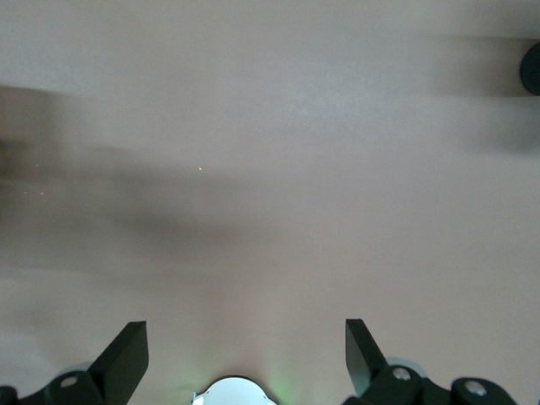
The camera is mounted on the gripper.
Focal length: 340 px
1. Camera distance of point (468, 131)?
It's 62.0 centimetres away.
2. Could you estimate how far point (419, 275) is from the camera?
Its depth is about 68.1 centimetres.
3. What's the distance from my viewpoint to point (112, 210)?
About 65.8 centimetres.
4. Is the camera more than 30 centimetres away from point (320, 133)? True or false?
true
